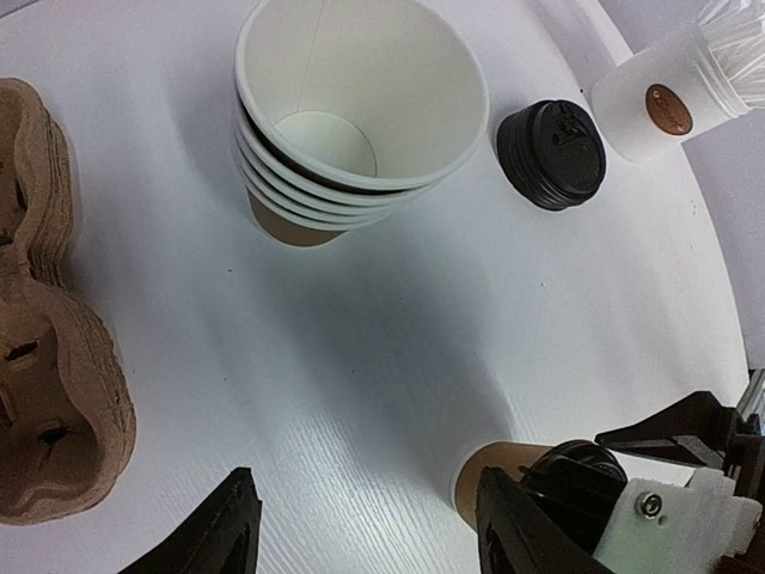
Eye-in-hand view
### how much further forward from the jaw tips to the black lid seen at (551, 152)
23.1 centimetres

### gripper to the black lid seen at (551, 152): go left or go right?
right

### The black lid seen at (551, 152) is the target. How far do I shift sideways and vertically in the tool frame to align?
right 13.7 centimetres, up 5.7 centimetres

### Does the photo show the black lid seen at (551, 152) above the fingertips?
yes

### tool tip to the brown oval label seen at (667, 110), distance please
39.7 centimetres

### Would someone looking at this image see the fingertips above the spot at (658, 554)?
yes

